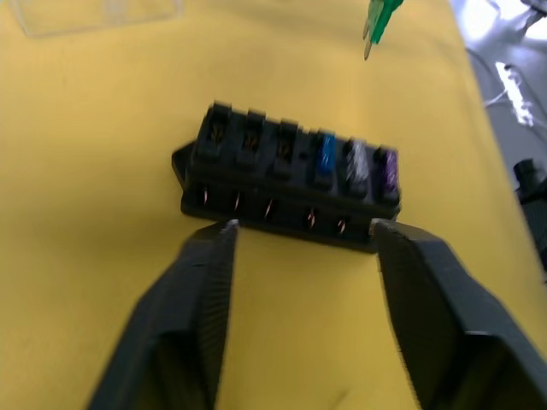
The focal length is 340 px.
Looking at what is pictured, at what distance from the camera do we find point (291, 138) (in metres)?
0.149

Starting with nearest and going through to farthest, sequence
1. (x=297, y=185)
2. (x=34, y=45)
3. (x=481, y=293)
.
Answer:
1. (x=481, y=293)
2. (x=297, y=185)
3. (x=34, y=45)

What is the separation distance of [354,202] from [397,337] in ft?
0.221

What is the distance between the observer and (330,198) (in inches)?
5.42

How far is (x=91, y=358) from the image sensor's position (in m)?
0.111

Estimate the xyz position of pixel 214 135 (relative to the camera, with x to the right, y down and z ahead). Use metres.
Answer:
(-0.024, -0.029, 0.141)

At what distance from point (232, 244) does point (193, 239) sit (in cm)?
1.3

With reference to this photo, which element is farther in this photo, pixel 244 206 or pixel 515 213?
pixel 515 213

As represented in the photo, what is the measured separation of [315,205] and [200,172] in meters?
0.049

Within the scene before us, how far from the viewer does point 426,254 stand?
0.228ft

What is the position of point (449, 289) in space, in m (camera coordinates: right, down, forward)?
(0.033, 0.015, 0.061)

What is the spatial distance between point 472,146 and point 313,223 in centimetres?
14.5

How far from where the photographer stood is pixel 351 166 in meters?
0.145

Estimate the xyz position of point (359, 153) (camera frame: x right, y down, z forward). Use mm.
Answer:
(39, -23, 148)

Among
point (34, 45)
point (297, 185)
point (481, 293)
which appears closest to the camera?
point (481, 293)

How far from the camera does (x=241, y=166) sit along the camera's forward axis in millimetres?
134

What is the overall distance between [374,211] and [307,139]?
0.043m

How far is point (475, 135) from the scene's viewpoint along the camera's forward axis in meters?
0.229

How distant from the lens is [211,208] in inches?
5.65

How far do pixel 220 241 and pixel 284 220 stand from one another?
0.071 m

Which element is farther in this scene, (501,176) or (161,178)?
(501,176)

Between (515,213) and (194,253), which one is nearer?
(194,253)

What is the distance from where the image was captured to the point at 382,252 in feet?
0.304
